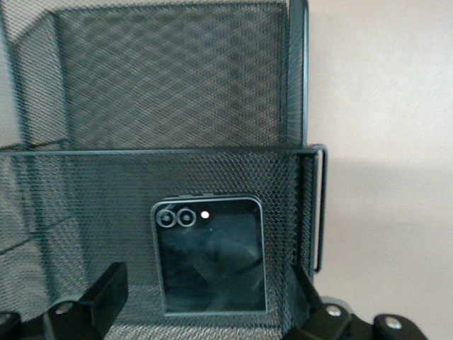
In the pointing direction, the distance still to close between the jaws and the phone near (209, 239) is 25 millimeters.
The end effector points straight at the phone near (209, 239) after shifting 2 millimeters left and 11 millimeters up.
